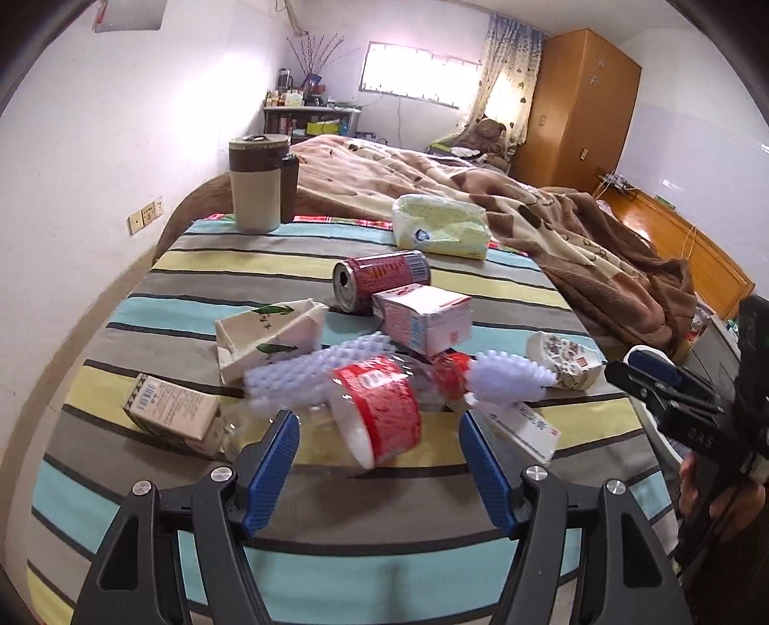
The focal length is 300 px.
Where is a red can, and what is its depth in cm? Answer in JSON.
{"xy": [380, 279], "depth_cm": 25.9}
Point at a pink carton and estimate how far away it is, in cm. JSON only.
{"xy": [422, 322], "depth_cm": 20.7}
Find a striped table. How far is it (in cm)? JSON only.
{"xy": [432, 524], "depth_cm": 15.2}
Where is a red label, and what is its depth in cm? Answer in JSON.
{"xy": [380, 414], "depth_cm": 14.0}
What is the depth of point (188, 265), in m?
0.30
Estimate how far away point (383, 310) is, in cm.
24.3
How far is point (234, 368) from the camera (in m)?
0.17
